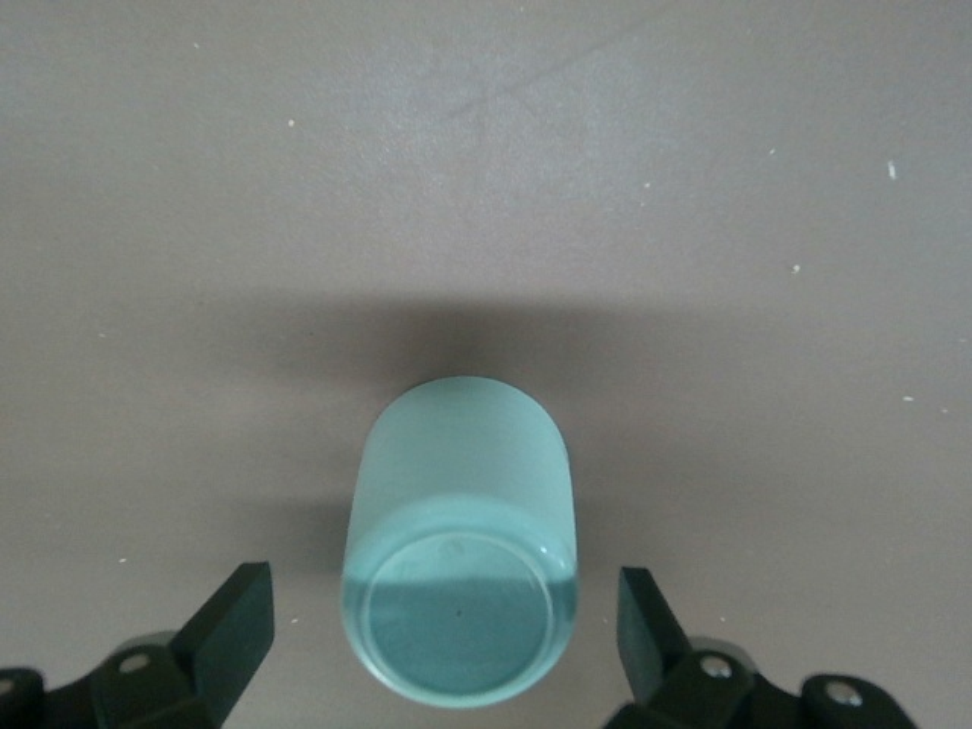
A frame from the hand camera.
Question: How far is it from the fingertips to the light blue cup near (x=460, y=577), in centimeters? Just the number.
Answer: 3.6

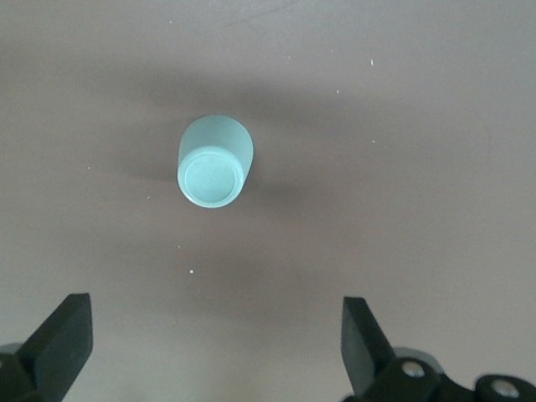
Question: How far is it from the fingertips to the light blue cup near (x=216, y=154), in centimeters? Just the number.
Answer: 20.1

